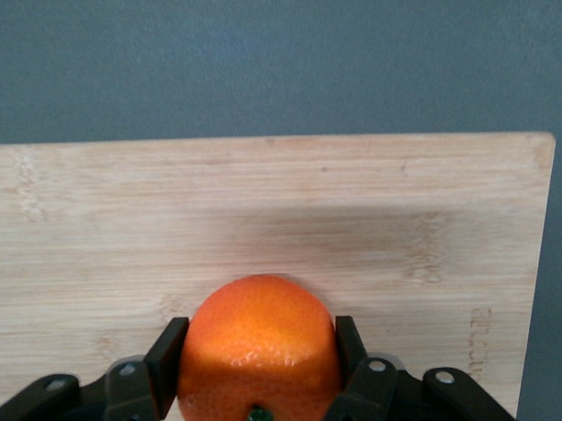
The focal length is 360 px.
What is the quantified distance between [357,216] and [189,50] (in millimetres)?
108

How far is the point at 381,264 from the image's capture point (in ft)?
0.553

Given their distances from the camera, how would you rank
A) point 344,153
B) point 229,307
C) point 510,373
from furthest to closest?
point 510,373 → point 344,153 → point 229,307

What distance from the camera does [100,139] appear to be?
0.170 m

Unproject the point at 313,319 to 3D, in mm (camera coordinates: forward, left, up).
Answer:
(138, -13, -43)

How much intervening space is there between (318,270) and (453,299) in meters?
0.069

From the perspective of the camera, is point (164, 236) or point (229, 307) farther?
point (164, 236)

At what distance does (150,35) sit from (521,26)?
0.169 metres

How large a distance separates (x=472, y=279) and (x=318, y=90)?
0.118 metres

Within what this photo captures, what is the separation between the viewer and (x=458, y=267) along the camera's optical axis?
169mm

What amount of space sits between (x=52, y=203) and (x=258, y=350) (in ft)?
0.387

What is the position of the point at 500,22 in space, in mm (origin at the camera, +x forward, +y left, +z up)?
(159, -100, 86)

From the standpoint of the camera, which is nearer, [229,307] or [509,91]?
[229,307]

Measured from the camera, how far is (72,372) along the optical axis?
7.23 inches

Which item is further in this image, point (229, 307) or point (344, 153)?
point (344, 153)

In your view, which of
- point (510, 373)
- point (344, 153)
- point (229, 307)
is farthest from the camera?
point (510, 373)

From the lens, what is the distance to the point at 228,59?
16.3 centimetres

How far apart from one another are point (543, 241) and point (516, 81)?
0.268ft

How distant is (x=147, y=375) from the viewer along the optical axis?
11.0 cm

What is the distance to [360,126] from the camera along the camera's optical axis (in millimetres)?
169

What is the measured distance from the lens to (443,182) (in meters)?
0.160

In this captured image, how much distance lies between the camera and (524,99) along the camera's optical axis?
0.545 feet

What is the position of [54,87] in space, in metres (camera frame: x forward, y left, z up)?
(0.165, 0.105, 0.057)
